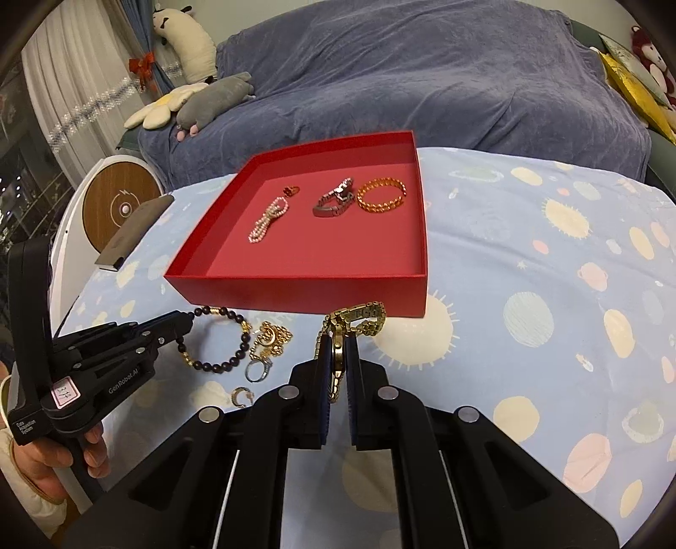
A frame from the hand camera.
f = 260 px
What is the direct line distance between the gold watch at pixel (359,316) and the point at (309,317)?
8.4 cm
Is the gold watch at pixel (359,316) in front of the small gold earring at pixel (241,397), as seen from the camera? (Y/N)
Y
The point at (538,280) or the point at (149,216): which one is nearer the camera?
The point at (538,280)
